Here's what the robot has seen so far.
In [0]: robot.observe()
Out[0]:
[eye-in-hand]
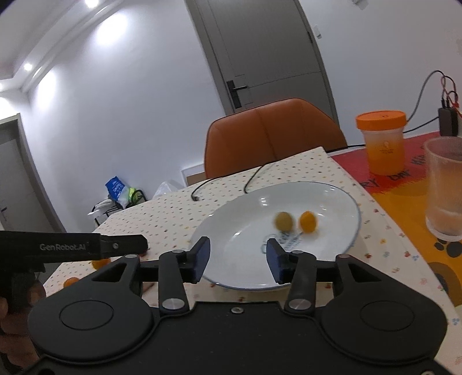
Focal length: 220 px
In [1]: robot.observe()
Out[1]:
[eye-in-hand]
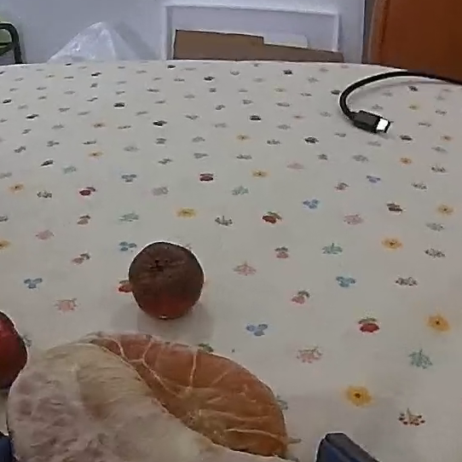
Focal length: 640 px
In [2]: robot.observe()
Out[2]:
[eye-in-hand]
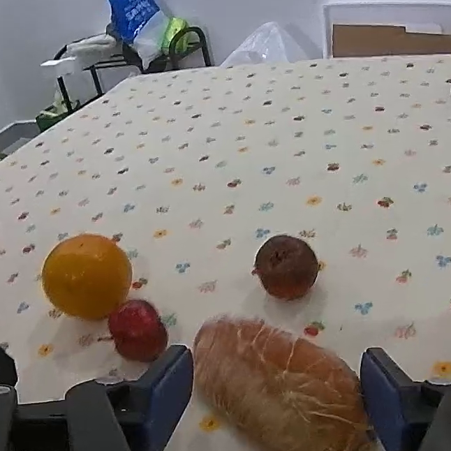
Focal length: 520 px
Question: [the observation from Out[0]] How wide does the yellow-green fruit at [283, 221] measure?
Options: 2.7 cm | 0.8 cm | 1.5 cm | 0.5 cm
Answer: 2.7 cm

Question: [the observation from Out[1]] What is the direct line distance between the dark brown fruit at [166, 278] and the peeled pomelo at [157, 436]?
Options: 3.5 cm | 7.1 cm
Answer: 7.1 cm

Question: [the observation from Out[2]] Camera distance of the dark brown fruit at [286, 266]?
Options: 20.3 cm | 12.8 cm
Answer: 20.3 cm

